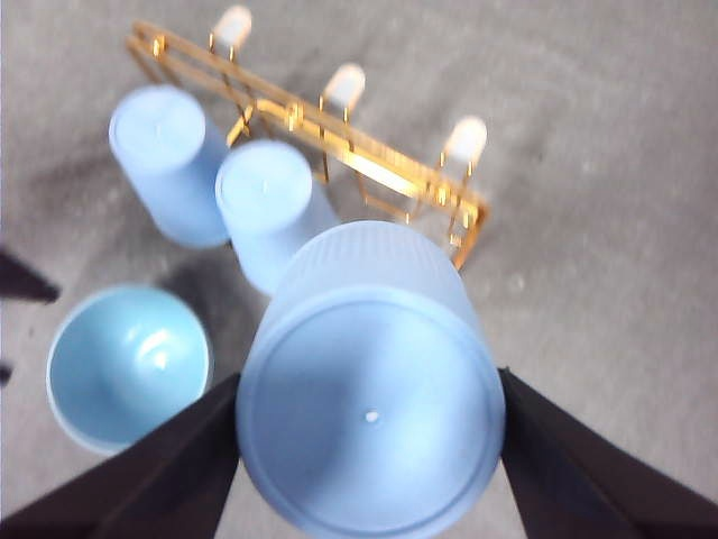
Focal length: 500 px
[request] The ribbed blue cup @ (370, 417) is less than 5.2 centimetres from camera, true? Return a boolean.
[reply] false
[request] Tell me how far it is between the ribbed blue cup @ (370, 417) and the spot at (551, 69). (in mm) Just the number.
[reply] 430
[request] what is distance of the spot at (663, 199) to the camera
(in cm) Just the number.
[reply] 41.9
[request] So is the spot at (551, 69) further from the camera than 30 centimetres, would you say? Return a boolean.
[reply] true
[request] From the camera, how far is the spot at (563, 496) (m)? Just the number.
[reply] 0.085
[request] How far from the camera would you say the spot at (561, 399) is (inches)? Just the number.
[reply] 15.6
